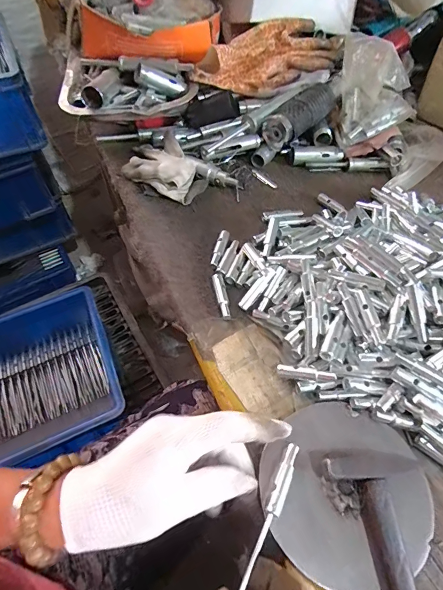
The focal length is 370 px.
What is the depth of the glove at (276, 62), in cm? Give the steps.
Edges: (192, 80), (314, 24)
Actual size ≈ 18.4 cm
Size in pixels = √((314 − 192)² + (80 − 24)²) = 134 px
Depth = focal length × actual size ÷ size in pixels = 370 × 18.4 ÷ 134 = 50.8 cm
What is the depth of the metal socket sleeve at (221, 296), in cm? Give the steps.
Edges: (216, 272), (227, 320)
Actual size ≈ 4.9 cm
Size in pixels = √((227 − 216)² + (320 − 272)²) = 49 px
Depth = focal length × actual size ÷ size in pixels = 370 × 4.9 ÷ 49 = 37.0 cm
